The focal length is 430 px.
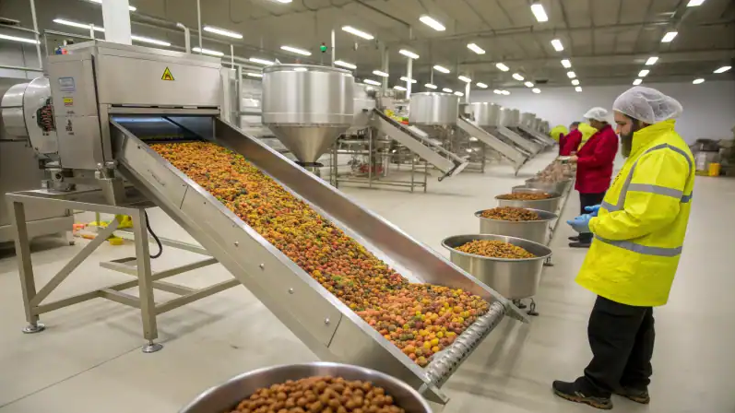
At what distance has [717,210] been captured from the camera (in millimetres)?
7290

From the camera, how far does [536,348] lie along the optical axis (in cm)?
270

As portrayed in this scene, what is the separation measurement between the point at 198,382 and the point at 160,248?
116 centimetres

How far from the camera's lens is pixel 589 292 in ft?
11.7

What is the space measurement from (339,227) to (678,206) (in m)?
1.81

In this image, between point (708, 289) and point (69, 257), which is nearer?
point (708, 289)

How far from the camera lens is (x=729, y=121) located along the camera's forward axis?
21.1 m

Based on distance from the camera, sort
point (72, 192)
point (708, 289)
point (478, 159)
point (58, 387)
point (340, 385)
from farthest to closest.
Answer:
point (478, 159) > point (708, 289) > point (72, 192) > point (58, 387) > point (340, 385)

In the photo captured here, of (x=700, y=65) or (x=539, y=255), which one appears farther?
(x=700, y=65)

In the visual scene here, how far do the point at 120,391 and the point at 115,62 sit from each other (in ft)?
5.93

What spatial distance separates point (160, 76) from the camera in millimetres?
2699

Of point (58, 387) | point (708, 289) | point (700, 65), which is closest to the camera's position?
point (58, 387)

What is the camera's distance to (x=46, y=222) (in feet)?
14.4

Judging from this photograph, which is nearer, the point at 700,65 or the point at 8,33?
the point at 8,33

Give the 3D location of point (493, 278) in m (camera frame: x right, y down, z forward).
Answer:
(0.75, 0.43, 2.55)

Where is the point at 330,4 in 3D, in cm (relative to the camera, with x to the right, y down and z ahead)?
(-83, -455, 966)

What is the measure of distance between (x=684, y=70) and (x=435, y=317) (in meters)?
22.3

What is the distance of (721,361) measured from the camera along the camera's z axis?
2552mm

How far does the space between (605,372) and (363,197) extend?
235 inches

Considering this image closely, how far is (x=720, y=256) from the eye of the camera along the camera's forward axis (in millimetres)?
4730

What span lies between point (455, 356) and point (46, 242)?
201 inches

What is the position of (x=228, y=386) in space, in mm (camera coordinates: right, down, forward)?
(-439, 569, 1358)

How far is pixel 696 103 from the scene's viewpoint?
21683 mm
